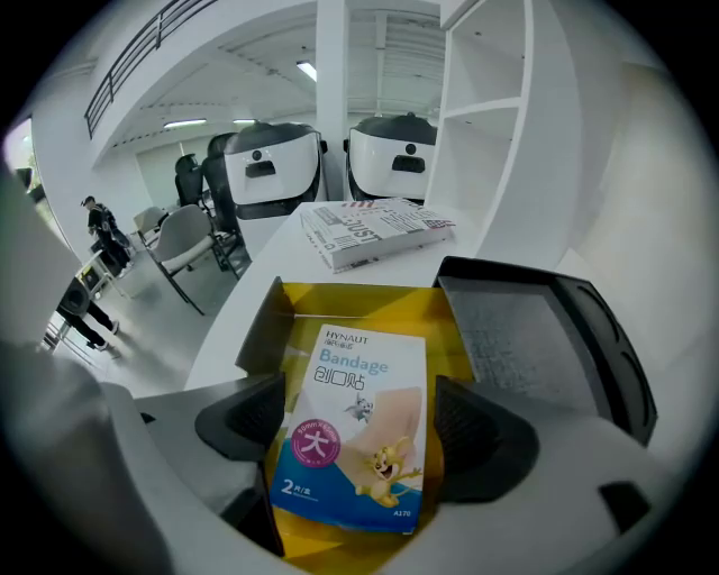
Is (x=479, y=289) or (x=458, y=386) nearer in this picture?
(x=458, y=386)

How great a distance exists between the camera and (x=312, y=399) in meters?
0.103

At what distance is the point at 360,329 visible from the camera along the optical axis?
15.1cm

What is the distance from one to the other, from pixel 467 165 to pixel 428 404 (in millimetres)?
515

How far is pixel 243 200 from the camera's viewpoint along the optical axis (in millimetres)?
786

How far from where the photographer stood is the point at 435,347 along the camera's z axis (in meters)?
0.138

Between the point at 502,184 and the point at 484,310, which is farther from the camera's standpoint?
the point at 502,184

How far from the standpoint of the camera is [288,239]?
29.5 cm

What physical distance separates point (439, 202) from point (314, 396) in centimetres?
51.3

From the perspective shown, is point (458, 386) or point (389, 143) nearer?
point (458, 386)

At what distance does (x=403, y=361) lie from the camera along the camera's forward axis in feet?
0.410

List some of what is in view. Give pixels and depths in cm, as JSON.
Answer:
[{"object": "small bandage package", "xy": [354, 432], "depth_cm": 8.9}, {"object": "open yellow box", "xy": [371, 308], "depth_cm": 15.1}]

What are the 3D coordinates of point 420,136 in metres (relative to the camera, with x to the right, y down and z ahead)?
(0.292, -0.733, 0.623)

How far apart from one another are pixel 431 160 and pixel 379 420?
1.013 meters

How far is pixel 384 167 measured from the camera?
727 mm

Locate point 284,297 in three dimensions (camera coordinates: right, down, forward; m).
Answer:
(-0.067, 0.008, 0.141)

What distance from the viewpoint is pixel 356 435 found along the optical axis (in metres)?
0.088

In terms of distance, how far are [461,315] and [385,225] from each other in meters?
0.192
